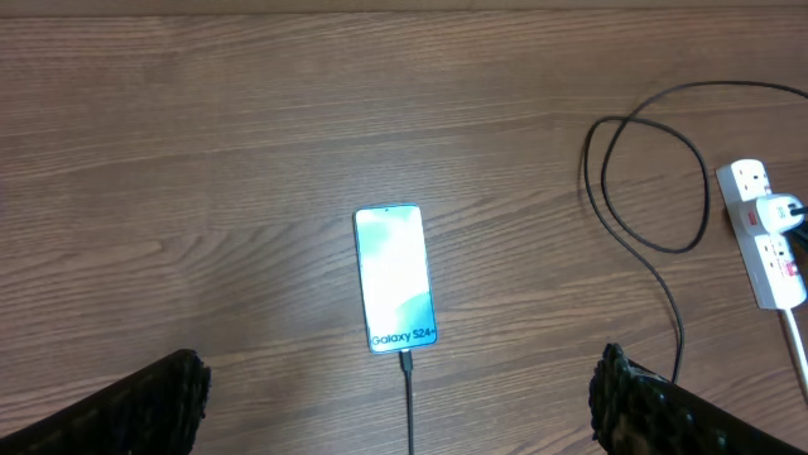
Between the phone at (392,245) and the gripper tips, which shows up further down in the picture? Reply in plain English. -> The gripper tips are further down in the picture.
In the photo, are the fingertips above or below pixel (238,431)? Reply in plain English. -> The fingertips appear above pixel (238,431) in the photo.
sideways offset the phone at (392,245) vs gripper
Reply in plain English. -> The lateral move that lines the hand up with the phone at (392,245) is 1.5 centimetres to the left.
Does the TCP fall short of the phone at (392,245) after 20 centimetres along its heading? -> Yes.
